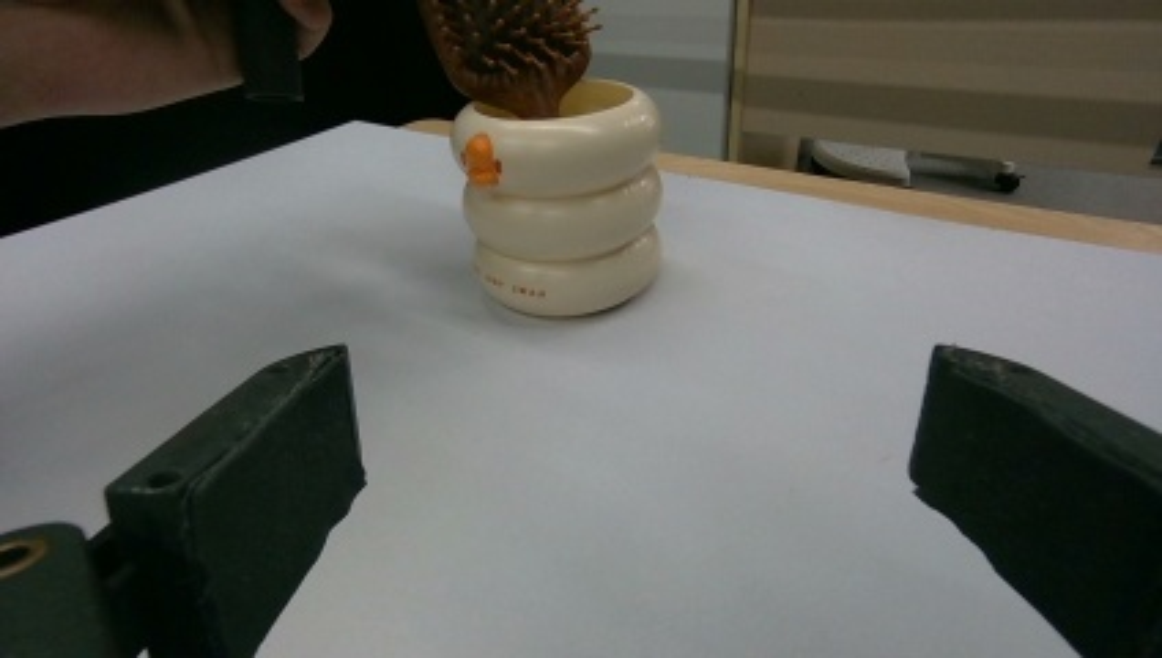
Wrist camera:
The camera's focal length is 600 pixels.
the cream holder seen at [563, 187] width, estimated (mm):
97
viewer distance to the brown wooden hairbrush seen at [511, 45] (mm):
280
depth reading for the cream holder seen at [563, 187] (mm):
264
